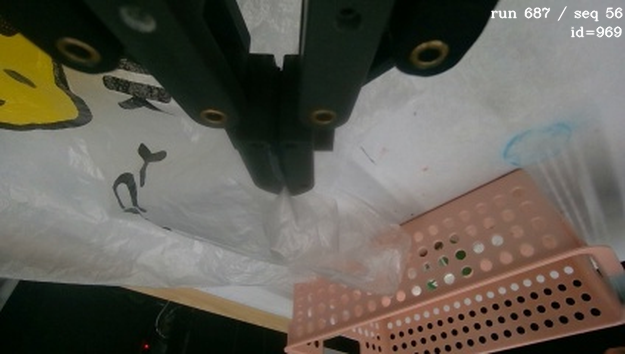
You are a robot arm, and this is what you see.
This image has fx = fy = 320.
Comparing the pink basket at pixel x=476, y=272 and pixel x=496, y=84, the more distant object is the pink basket at pixel x=476, y=272.
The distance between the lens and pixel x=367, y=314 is 0.287 metres.
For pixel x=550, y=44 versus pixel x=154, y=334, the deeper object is pixel x=154, y=334.
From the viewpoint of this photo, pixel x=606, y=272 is 0.227 metres away.
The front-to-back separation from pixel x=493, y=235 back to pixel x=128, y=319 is 1.414 metres.
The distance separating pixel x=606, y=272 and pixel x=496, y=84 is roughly 0.158 metres.
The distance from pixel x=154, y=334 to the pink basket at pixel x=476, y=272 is 1.889 metres.
